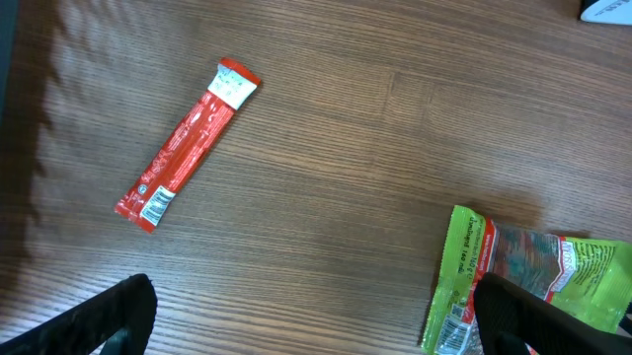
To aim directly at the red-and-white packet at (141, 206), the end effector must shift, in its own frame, down.
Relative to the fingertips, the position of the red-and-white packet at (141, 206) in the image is higher.
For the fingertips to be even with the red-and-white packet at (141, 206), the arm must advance 146 mm.
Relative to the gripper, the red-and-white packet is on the left.
